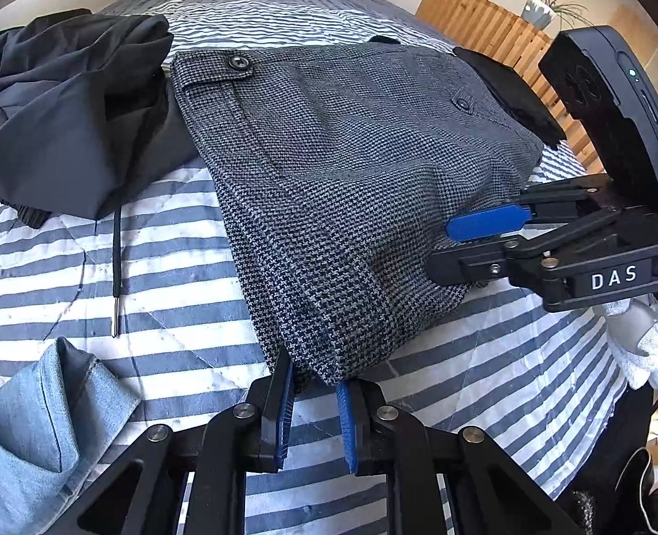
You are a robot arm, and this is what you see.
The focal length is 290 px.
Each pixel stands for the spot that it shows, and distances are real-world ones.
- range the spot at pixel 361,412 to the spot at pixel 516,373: 13.9 centimeters
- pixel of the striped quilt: 152,291
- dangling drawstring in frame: true
